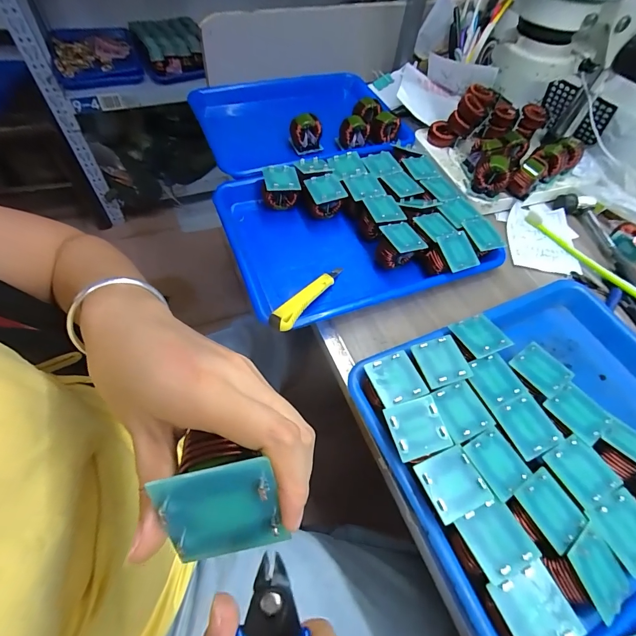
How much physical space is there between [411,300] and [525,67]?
317 mm

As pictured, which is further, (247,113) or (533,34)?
(247,113)

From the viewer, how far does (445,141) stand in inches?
22.93

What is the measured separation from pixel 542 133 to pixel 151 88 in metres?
1.188

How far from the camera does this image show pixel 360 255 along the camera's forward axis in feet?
1.552

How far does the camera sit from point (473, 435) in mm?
299

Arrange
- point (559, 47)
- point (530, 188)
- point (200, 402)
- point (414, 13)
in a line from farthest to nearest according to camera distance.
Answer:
1. point (414, 13)
2. point (530, 188)
3. point (559, 47)
4. point (200, 402)

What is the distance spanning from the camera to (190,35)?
1.277m

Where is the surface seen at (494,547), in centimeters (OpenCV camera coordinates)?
(12.9, 16.7, 25.5)

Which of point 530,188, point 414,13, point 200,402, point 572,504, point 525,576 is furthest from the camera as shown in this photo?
point 414,13

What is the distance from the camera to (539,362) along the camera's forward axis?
35.0 cm

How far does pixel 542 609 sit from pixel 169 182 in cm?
163.5

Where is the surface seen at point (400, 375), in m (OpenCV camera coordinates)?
(0.076, 0.053, 0.324)

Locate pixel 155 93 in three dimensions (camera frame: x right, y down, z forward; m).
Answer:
(-0.546, -0.754, 1.176)

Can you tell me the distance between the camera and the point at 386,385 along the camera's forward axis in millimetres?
320

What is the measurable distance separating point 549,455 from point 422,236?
271mm

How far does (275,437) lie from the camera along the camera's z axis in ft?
0.431

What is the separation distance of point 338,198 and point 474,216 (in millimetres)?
180

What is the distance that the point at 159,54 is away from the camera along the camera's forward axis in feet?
3.858

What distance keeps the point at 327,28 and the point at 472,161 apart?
0.377 metres

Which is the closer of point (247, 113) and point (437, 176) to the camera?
point (437, 176)

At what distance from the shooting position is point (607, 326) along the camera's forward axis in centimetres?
42.2

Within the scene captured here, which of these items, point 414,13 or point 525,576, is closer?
point 525,576
